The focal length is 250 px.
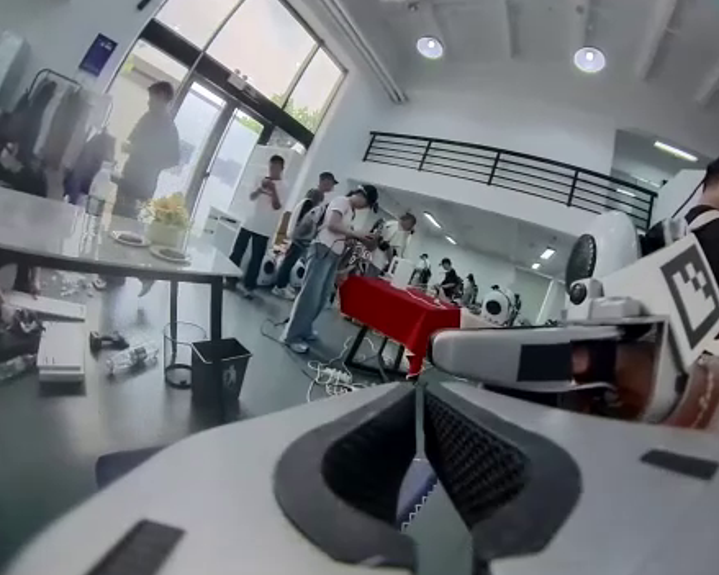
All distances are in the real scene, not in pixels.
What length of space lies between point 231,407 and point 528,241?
586.6 cm

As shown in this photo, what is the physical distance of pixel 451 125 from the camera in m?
4.392

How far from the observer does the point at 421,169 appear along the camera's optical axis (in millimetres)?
4715

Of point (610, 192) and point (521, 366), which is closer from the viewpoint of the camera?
point (521, 366)

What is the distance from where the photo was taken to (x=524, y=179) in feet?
11.809

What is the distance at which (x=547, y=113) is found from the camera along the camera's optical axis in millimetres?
3238

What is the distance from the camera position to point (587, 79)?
260.8 cm

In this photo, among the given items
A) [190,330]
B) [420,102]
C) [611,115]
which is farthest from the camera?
[420,102]

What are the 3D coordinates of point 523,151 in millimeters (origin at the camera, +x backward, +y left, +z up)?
(-3581, -3048, 2602)

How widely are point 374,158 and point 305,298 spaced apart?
4734 millimetres

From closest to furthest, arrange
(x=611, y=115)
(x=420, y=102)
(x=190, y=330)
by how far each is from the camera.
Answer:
(x=190, y=330) < (x=611, y=115) < (x=420, y=102)

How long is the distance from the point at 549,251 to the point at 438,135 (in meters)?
3.691

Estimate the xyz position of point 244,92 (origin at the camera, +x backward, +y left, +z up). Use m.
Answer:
(-3.245, 2.020, 3.036)

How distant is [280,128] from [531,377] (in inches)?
204.76

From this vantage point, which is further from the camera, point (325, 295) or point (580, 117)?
point (580, 117)

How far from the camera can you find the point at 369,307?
1785mm

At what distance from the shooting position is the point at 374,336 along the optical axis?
2.979 meters

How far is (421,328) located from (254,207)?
2.214 m

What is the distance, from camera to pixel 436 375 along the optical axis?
2375 millimetres

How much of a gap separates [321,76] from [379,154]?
216.1cm

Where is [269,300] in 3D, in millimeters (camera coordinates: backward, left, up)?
(-2941, 1061, -162)

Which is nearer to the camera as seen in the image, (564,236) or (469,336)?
(469,336)

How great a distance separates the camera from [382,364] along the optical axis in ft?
7.365
